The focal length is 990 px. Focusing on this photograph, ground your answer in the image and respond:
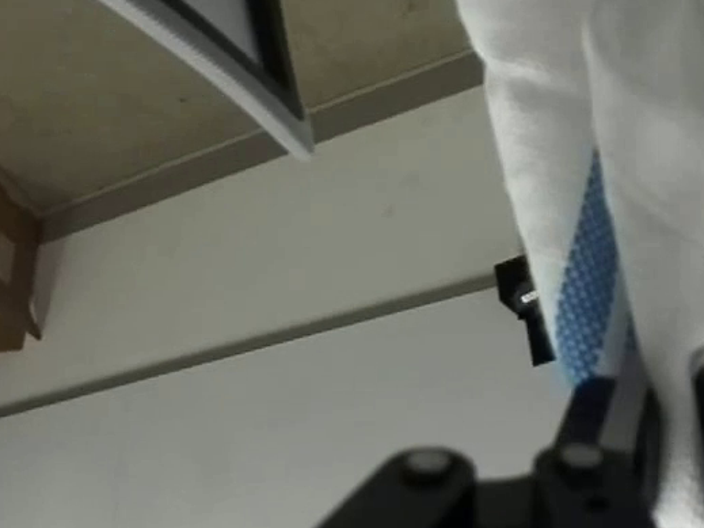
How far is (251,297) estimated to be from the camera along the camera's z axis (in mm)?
2201

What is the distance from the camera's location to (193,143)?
253.3 centimetres

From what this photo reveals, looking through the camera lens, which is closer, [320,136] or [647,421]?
[647,421]

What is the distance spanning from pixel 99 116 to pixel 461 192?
37.42 inches

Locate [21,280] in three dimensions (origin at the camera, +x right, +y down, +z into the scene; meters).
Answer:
(-0.860, 0.046, 2.757)

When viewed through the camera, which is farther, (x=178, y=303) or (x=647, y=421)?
(x=178, y=303)

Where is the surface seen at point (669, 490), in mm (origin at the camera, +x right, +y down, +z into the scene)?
(39, 28, 118)

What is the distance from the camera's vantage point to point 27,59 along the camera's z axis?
2.238 meters

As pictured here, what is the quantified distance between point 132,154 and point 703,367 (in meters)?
2.517

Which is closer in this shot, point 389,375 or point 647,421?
point 647,421

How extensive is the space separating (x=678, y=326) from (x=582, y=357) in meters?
0.019

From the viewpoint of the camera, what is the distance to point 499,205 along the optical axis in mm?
1869

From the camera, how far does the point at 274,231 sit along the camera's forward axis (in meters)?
2.244

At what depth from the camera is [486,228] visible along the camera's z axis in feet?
6.116

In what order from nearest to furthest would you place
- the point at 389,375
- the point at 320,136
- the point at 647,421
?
the point at 647,421 → the point at 389,375 → the point at 320,136

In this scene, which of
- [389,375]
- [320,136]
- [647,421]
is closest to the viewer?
[647,421]

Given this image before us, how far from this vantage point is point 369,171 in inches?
84.21

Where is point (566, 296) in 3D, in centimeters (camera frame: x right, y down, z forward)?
(3.5, 0.5, 16.0)

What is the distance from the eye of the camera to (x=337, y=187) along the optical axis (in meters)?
2.179

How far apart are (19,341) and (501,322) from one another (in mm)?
1466

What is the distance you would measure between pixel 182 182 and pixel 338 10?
0.699m

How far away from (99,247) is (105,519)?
0.743 meters

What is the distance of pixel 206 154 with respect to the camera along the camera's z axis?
2528mm
